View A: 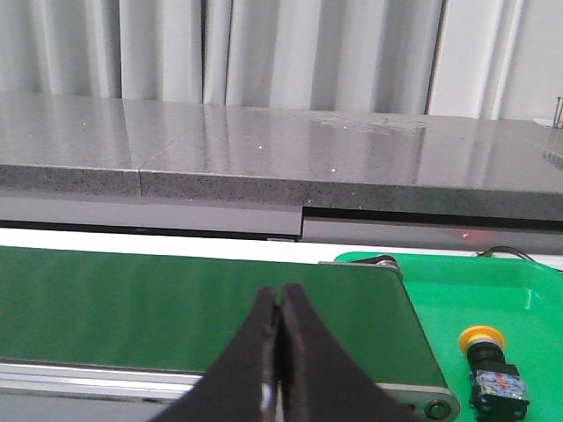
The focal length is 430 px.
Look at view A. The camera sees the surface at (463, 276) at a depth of 51.0cm.
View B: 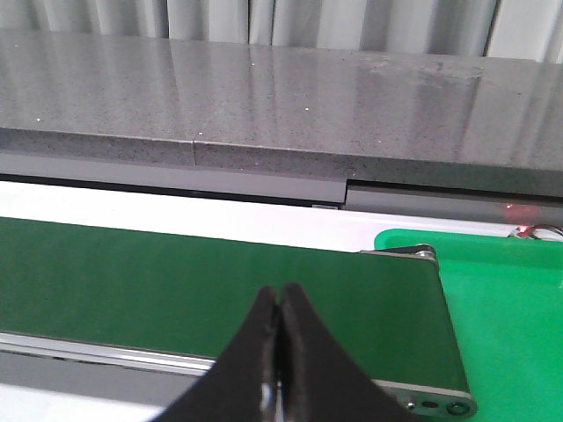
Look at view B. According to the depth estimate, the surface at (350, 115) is 71.8cm from the camera.
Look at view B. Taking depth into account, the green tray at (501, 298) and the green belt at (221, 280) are 31.7cm apart.
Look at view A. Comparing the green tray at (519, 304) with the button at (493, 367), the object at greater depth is the green tray.
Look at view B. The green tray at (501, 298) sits 49.0cm from the camera.
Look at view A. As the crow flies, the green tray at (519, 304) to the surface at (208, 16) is 94.0cm.
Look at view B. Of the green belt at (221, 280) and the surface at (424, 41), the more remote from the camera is the surface at (424, 41).
